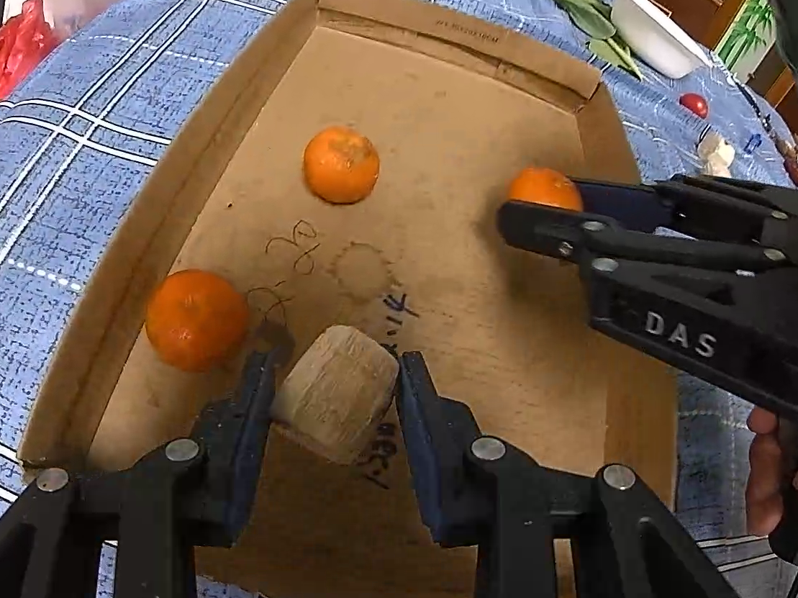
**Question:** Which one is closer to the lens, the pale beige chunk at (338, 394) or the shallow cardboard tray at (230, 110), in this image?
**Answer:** the pale beige chunk

